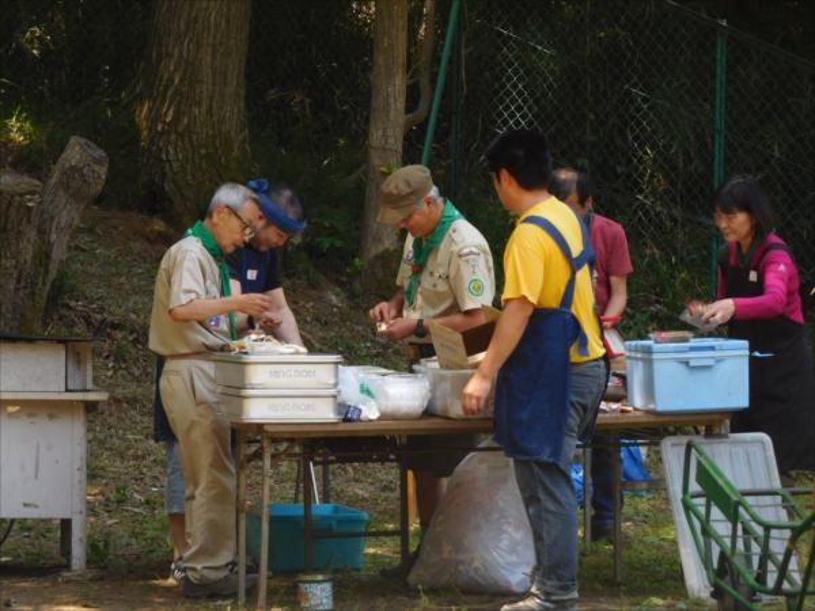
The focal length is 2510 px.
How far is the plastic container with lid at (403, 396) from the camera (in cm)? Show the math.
Edges: (369, 386), (430, 386)
Physical size ≈ 23.7 cm
Size in pixels = 430 - 369 = 61 px
Distance from the camera = focal length × physical size / size in pixels = 2510 × 23.7 / 61 = 975.2 cm
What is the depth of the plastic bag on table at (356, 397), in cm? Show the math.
Edges: (355, 366), (355, 421)
Physical size ≈ 21.1 cm
Size in pixels = 421 - 366 = 55 px
Distance from the camera = focal length × physical size / size in pixels = 2510 × 21.1 / 55 = 962.9 cm
